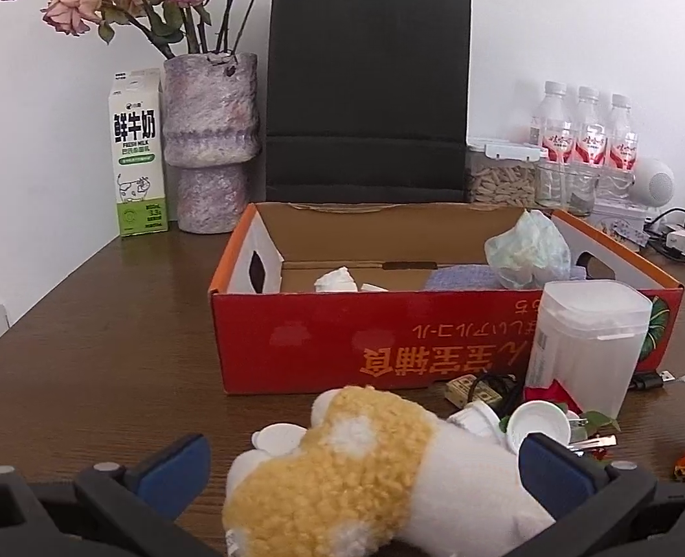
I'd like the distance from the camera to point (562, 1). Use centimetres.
61.8 centimetres.
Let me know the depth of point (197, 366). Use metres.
0.333 metres.
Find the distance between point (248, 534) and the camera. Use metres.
0.150 metres.
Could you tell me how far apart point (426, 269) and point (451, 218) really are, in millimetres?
60 millimetres.
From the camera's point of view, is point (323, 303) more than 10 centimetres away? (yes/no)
Yes.
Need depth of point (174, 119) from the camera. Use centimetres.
58.0 centimetres.
